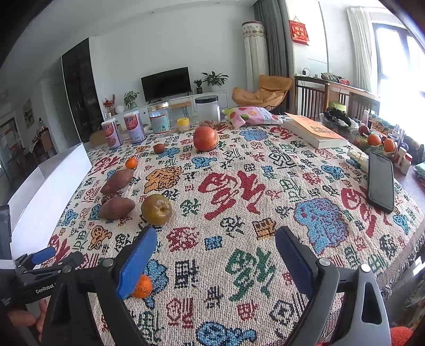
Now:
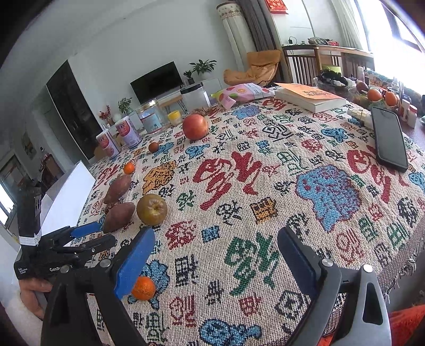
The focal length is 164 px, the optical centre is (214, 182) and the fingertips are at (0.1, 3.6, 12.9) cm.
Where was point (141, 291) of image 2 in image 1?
[140, 289]
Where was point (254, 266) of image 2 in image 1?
[253, 276]
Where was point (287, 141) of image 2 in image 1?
[289, 171]
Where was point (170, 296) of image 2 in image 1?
[168, 297]
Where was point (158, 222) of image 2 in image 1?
[161, 223]
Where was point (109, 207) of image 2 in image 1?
[107, 198]
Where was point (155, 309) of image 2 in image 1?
[150, 308]
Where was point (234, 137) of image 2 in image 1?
[241, 157]
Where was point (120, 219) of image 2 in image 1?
[118, 212]
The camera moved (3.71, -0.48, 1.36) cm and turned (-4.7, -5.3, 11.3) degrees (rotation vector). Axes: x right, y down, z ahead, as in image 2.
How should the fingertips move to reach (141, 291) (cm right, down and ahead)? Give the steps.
In image 1: (140, 289)
Lens distortion: too large to triangulate
Depth by eye ≈ 14.4 cm
Right of the camera ≈ -8.4 cm
Down from the camera ≈ 12.4 cm
From the fingertips = (right, down, depth) - fingertips = (-8.4, 12.4, 14.4) - (0.1, 3.6, 12.9) = (-8.5, 8.8, 1.5) cm
Would closing now pinch that exact spot? no
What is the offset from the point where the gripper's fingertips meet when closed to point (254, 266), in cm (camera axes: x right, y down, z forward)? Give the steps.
In image 1: (253, 276)
Lens distortion: too large to triangulate
Depth by eye ≈ 15.4 cm
Right of the camera ≈ 4.2 cm
Down from the camera ≈ 8.8 cm
From the fingertips = (right, down, depth) - fingertips = (4.2, 8.8, 15.4) - (0.1, 3.6, 12.9) = (4.1, 5.2, 2.5) cm
Would closing now pinch that exact spot? no
